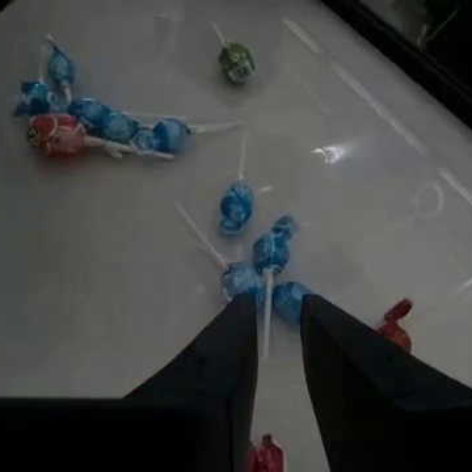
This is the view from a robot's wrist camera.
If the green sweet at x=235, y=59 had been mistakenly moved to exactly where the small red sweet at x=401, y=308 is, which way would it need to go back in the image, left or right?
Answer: left
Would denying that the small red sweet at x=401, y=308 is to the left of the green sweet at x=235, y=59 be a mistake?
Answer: no
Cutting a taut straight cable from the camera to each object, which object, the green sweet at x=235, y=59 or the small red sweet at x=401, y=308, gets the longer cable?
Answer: the green sweet
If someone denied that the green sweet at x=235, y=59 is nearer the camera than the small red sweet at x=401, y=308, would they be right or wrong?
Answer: right
